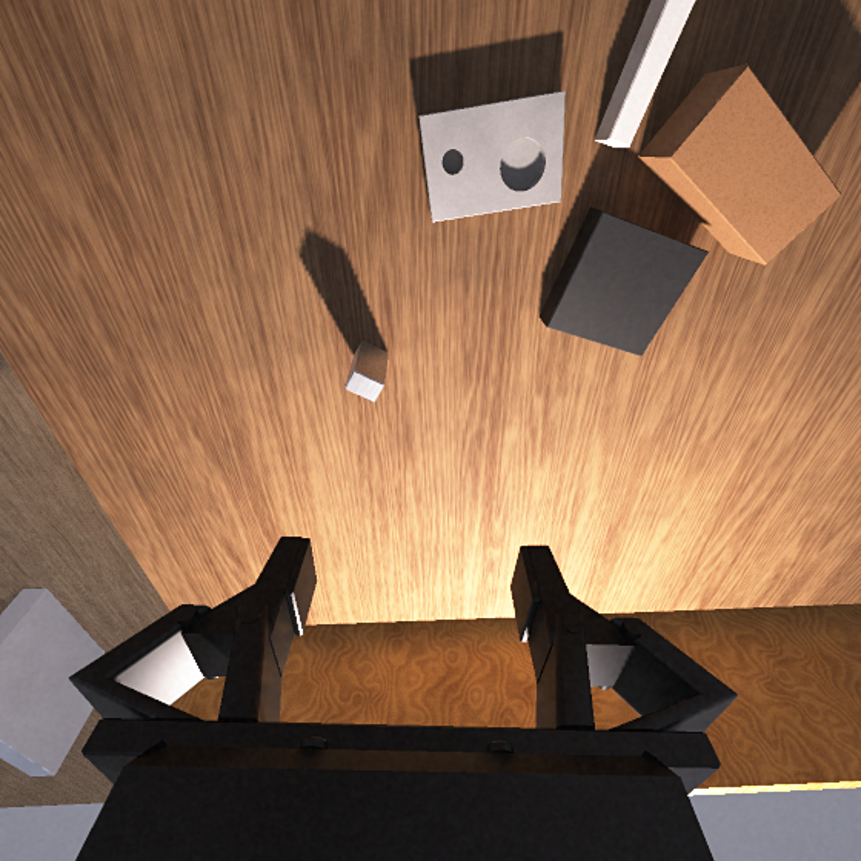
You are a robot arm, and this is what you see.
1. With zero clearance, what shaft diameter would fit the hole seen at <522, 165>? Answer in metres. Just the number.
0.026
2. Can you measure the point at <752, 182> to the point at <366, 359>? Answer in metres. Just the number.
0.238
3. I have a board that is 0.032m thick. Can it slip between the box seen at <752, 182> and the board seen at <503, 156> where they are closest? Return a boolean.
True
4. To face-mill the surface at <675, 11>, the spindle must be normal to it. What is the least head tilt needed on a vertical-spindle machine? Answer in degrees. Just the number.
0
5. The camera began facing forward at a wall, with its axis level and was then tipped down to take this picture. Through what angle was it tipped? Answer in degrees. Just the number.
55
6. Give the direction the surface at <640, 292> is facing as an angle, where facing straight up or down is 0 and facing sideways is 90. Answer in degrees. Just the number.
0
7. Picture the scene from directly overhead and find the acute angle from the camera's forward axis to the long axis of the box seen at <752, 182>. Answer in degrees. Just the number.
52
